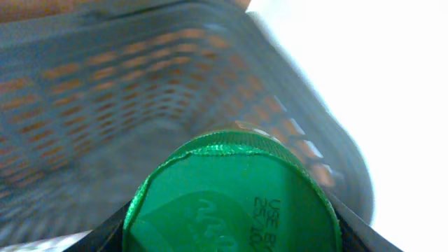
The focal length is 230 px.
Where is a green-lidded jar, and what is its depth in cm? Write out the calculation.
Pixel: (231, 198)
Opposite edges: (140, 187), (318, 186)
Span in pixels = √((318 - 140)² + (187 - 186)²) = 178 px
True span ≈ 5.2 cm
Depth = focal length × true span / span in pixels = 230 × 5.2 / 178 = 6.7 cm
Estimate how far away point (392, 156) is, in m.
0.39
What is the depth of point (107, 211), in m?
0.33
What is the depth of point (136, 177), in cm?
36.6
